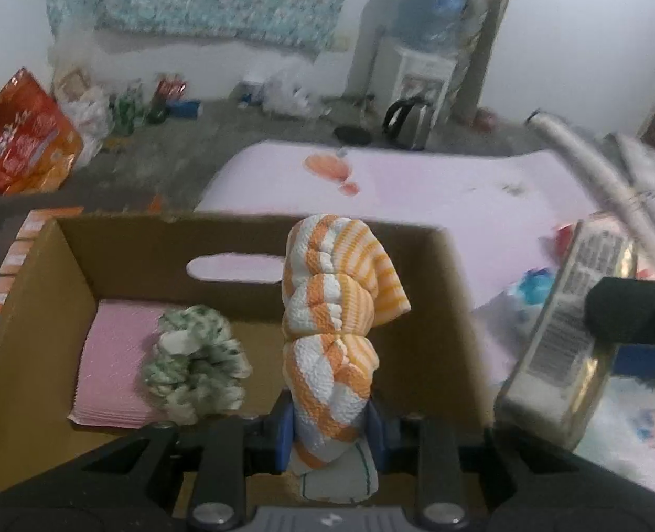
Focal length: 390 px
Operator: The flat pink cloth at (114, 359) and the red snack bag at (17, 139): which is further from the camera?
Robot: Ranking the flat pink cloth at (114, 359) and the red snack bag at (17, 139) by depth, the farther comes out as the red snack bag.
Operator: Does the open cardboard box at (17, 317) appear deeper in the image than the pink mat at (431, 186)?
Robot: No
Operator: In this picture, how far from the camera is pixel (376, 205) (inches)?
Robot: The estimated depth of pixel (376, 205) from the camera is 18.8 inches.
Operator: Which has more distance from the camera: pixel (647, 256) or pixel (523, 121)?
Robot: Between pixel (523, 121) and pixel (647, 256), the object deeper in the scene is pixel (523, 121).
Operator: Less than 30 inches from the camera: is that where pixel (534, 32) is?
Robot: No
